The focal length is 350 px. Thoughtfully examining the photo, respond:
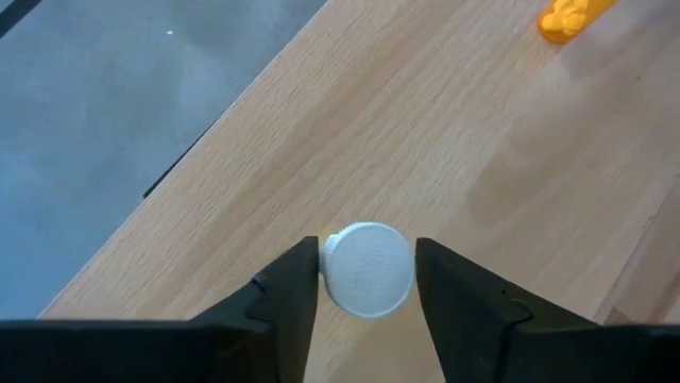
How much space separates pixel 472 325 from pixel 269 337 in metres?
0.04

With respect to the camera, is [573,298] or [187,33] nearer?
[573,298]

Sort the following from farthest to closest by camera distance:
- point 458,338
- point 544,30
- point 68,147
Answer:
point 68,147 → point 544,30 → point 458,338

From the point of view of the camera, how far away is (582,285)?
16.0 cm

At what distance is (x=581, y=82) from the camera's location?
17.8 centimetres

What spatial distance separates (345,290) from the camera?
0.305 feet

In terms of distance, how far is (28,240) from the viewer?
1114 millimetres

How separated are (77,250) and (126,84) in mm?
587

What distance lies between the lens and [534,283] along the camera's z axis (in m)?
0.16

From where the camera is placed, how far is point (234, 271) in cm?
15.5

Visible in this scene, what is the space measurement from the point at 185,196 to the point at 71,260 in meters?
1.27

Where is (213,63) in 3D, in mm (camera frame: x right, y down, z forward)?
(-462, -469, 1225)

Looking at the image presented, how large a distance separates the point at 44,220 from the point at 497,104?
143.2cm

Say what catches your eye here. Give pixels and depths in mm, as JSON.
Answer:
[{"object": "small white-capped bottle", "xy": [366, 269], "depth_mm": 94}]

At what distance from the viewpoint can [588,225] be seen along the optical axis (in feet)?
0.54

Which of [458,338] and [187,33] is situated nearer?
[458,338]

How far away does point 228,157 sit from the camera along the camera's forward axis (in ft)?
0.54

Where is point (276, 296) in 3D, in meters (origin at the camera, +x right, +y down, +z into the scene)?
(-0.013, 0.020, 0.067)
